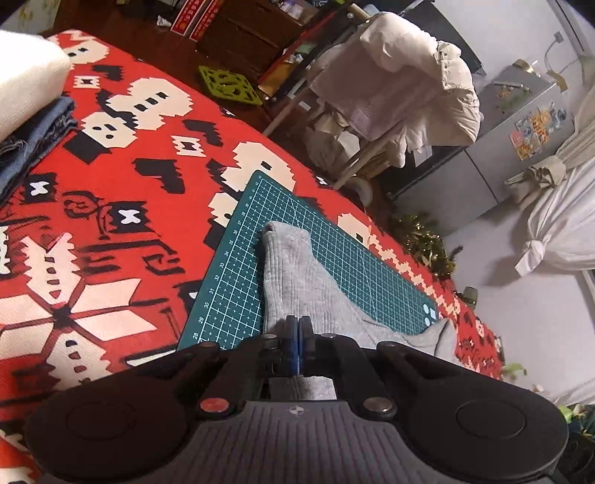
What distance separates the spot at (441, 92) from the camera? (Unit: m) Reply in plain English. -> Along the camera's viewing axis, the spot at (441, 92) is 0.67 meters out.
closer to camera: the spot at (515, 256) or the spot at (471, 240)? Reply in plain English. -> Measured from the camera, the closer of the spot at (515, 256) and the spot at (471, 240) is the spot at (515, 256).
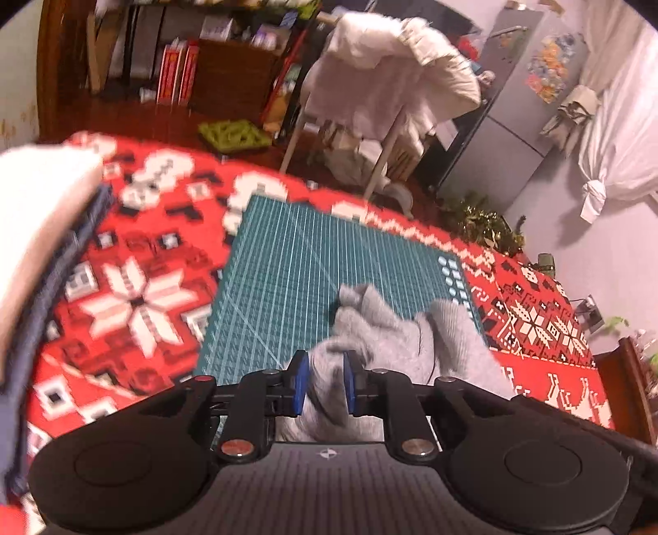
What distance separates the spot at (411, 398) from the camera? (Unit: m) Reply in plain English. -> Along the camera's viewing axis, the spot at (411, 398) is 0.08 meters out.
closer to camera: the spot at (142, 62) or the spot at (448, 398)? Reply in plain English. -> Measured from the camera, the closer of the spot at (142, 62) and the spot at (448, 398) is the spot at (448, 398).
